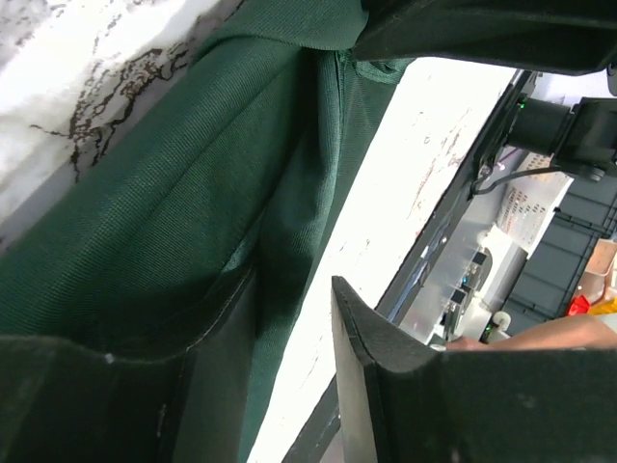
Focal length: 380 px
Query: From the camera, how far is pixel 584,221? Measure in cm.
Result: 231.7 centimeters
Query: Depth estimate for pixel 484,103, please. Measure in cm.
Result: 37.3 centimeters
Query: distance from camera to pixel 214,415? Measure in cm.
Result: 7.8 centimeters
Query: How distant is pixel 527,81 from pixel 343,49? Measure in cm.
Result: 46.2 centimeters
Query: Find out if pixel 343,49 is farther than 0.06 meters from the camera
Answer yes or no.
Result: yes
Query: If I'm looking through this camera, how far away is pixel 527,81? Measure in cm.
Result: 47.8 centimeters
